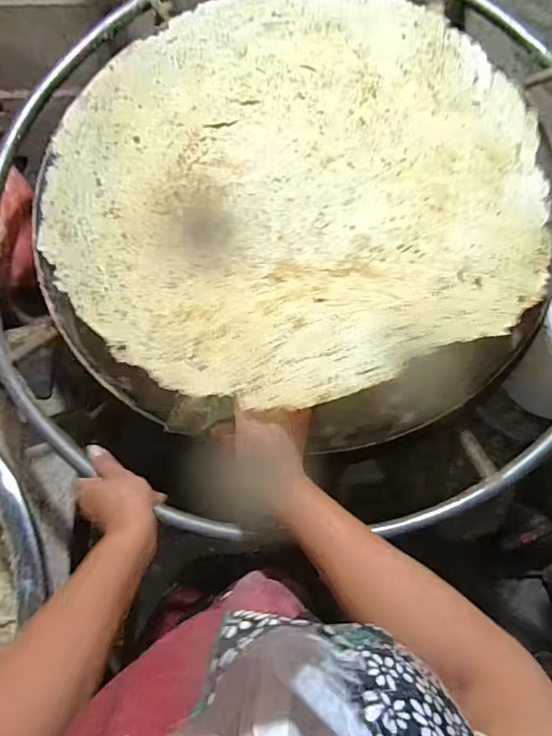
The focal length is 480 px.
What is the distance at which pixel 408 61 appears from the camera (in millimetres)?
628

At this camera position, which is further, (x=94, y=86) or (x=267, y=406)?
(x=94, y=86)

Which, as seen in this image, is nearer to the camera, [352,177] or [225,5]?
[352,177]

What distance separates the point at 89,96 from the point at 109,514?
1.776ft

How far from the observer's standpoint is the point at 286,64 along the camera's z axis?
647 millimetres

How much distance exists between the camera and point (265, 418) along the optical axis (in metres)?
0.431

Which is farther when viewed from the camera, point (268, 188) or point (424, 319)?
point (268, 188)

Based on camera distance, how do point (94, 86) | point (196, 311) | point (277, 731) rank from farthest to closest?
point (94, 86) > point (196, 311) > point (277, 731)

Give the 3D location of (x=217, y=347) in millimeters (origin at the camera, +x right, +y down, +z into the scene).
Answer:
(-54, -20, 486)

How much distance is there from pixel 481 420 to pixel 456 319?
2.231 ft

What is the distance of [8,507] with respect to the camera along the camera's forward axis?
1.861 feet

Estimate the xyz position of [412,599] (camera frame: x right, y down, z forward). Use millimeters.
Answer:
(105, 174, 345)

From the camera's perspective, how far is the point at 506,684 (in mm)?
282

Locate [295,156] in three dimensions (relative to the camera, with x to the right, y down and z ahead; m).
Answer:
(0.029, -0.265, 0.602)

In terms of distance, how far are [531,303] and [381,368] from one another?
7.62 inches

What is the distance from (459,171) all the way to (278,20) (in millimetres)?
340

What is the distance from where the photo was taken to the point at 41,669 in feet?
1.171

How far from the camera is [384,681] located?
241 millimetres

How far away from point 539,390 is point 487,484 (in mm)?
537

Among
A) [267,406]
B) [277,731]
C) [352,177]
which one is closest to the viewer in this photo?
[277,731]

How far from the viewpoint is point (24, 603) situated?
0.527m

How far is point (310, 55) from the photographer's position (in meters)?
0.649

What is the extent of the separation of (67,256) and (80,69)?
0.329m
